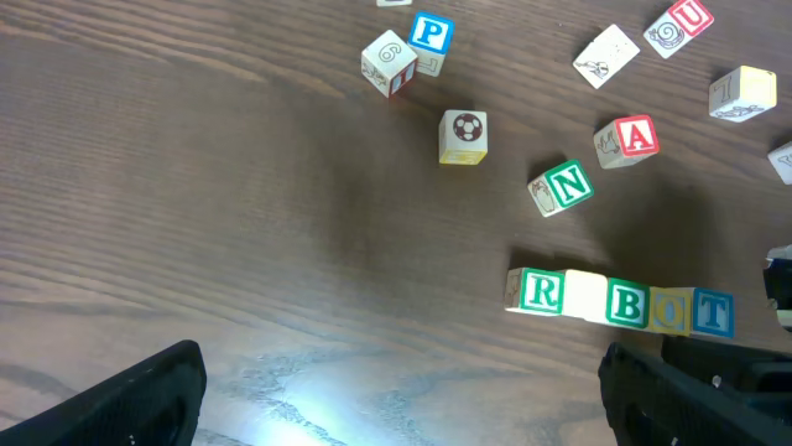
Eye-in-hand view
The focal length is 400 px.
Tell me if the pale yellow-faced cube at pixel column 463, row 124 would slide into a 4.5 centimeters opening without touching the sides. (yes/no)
yes
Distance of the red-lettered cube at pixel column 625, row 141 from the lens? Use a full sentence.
The camera sees the red-lettered cube at pixel column 625, row 141 at a depth of 29.3 centimeters.
